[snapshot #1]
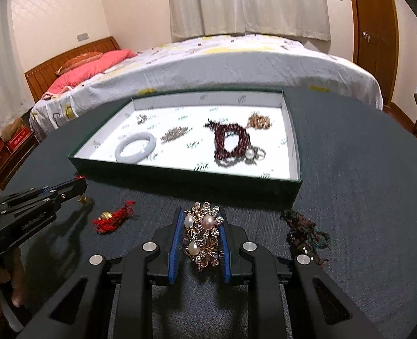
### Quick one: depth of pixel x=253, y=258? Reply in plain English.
Its depth is about 6.9 centimeters.

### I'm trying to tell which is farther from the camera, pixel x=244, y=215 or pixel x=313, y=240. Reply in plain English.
Probably pixel x=244, y=215.

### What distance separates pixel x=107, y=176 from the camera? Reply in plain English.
About 21.8 centimeters from the camera.

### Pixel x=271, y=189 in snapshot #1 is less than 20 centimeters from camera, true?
Yes

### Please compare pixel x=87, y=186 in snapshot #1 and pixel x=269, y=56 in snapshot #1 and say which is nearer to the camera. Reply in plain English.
Looks like pixel x=87, y=186 in snapshot #1.

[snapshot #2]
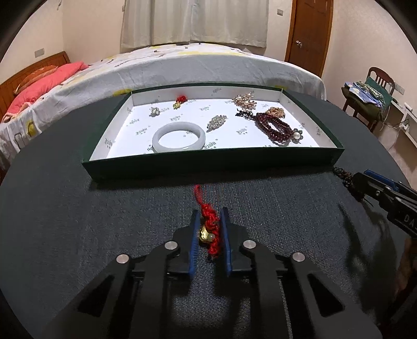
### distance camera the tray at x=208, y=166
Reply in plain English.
The camera is 15.5 centimeters from the tray at x=208, y=166.

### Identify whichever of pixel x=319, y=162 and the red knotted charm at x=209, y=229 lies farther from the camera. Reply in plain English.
Pixel x=319, y=162 is further.

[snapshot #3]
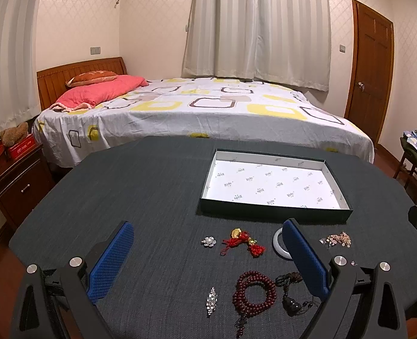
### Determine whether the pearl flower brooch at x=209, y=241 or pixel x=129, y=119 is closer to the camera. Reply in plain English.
The pearl flower brooch at x=209, y=241 is in front.

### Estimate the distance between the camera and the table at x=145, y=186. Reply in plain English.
About 42.1 centimeters from the camera.

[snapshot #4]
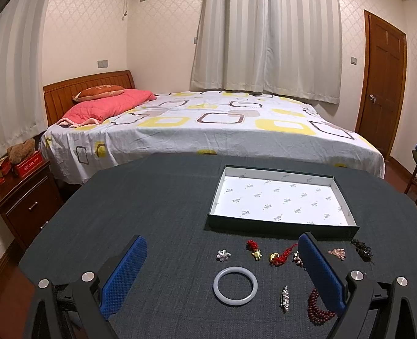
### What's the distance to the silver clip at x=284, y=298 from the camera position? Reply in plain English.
Roughly 21.3 centimeters.

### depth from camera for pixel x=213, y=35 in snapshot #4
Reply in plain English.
Roughly 162.6 centimeters from the viewpoint.

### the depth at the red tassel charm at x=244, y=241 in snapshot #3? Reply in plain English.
I'd say 28.9 centimeters.

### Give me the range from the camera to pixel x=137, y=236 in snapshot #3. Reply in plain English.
About 29.6 centimeters from the camera.

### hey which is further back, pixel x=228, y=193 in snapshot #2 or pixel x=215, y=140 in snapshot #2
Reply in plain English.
Looks like pixel x=215, y=140 in snapshot #2.

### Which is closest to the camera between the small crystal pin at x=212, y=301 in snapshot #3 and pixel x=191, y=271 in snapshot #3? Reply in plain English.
The small crystal pin at x=212, y=301 in snapshot #3, I think.

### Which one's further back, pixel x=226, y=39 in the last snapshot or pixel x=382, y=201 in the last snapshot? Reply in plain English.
Pixel x=226, y=39 in the last snapshot is farther.

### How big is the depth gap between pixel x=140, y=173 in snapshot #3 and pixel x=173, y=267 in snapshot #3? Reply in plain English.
By about 22.3 centimeters.

